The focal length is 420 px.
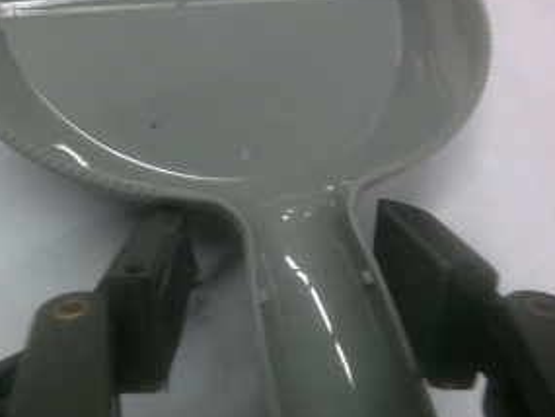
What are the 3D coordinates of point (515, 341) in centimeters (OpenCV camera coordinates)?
(3.4, 1.9, 6.4)

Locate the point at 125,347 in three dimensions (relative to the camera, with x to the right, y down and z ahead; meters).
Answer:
(-0.026, 0.024, 0.069)

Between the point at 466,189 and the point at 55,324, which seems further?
the point at 466,189

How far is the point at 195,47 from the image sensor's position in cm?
17.3

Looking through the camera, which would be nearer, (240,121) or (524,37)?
(240,121)

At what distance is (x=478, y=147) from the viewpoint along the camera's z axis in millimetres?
158

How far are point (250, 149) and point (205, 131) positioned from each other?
18 millimetres

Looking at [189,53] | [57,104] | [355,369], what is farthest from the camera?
[189,53]

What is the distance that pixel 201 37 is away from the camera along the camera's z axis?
17.5cm

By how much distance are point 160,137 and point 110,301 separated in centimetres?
9.0

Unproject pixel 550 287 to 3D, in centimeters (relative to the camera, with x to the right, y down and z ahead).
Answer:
(8.3, 2.4, 13.6)

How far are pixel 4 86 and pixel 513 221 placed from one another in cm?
17.8

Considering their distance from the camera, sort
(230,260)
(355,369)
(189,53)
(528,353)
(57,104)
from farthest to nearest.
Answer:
(189,53), (57,104), (230,260), (355,369), (528,353)

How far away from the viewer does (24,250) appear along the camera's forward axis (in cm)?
11.7

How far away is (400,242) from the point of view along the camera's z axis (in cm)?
9.0

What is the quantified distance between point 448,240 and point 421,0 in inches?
5.83

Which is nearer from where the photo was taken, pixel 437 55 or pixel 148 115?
pixel 148 115

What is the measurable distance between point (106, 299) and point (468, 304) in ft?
0.20

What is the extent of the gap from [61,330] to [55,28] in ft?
0.49

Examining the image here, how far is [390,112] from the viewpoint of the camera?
169 mm

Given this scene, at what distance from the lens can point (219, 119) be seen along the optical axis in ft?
0.53

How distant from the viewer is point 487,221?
0.14 m

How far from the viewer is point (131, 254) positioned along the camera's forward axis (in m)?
0.08
